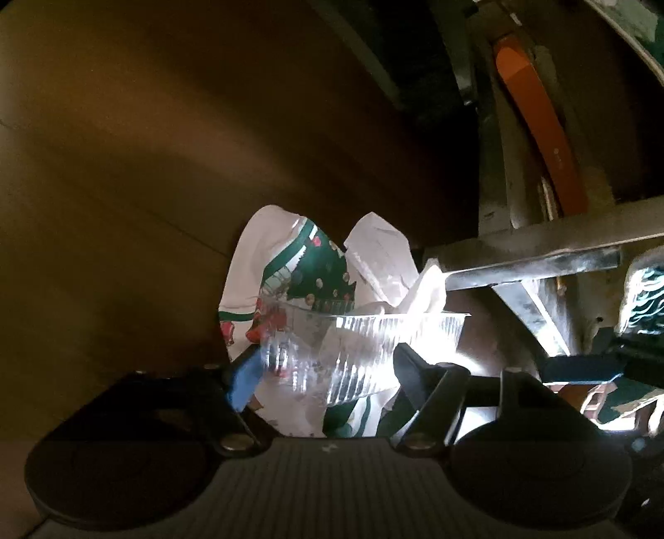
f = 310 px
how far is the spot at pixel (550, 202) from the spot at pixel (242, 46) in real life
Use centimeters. 41.0
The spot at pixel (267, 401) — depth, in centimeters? 17.0
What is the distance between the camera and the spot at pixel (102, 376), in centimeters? 13.7
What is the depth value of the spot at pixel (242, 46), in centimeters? 21.6
